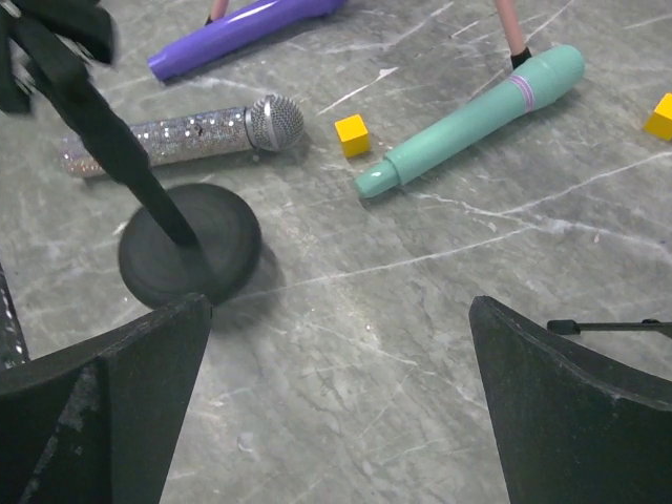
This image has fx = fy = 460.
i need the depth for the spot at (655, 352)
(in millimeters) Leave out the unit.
325
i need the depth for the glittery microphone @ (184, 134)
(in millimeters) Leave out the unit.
421
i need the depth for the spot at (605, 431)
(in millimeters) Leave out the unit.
68
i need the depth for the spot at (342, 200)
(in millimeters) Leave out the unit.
415
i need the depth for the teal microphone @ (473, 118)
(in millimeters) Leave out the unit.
394
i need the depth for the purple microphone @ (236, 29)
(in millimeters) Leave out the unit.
487
